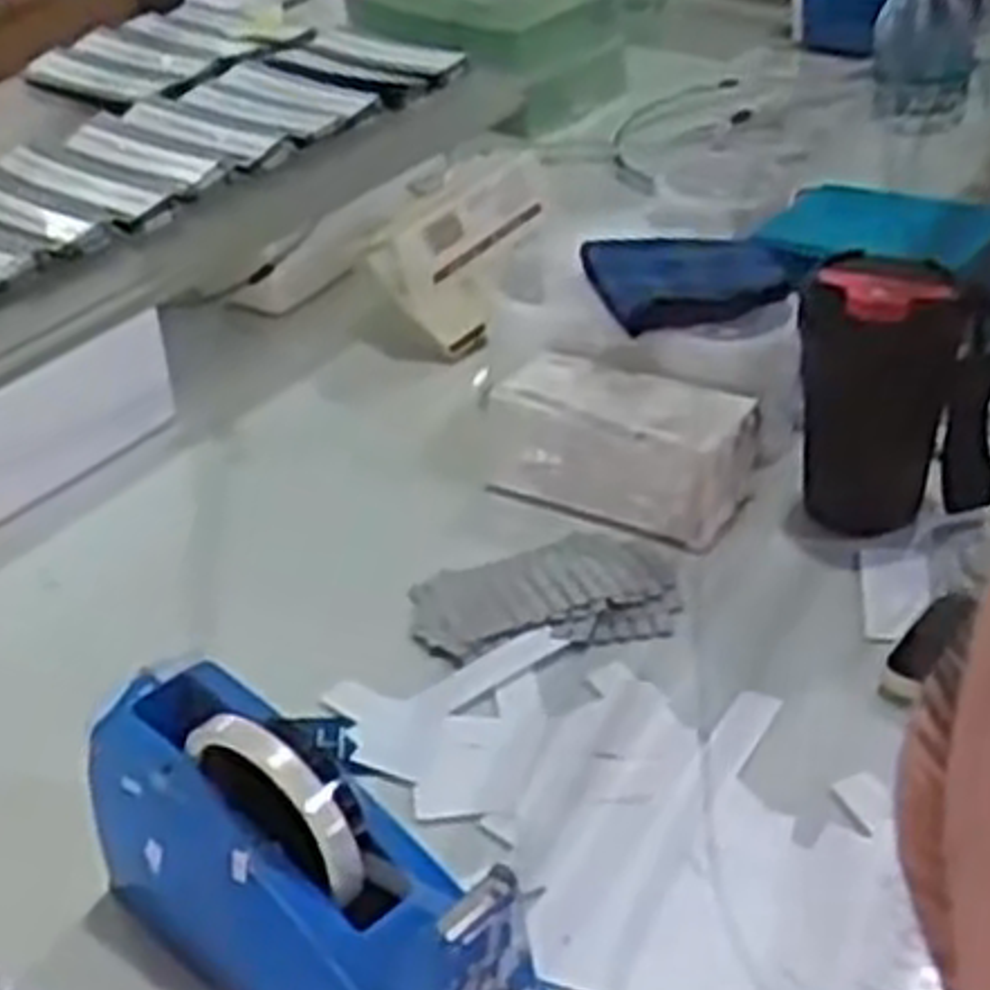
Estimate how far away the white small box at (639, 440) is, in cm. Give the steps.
Edge pixels: (488, 415), (752, 477)
Actual size ≈ 15.6 cm
Size in the image = √((752 - 488)² + (477 - 415)²) = 271 px
Focal length ≈ 1580 px
Distance from the camera = focal length · actual size / size in the image = 1580 · 15.6 / 271 = 91.0 cm
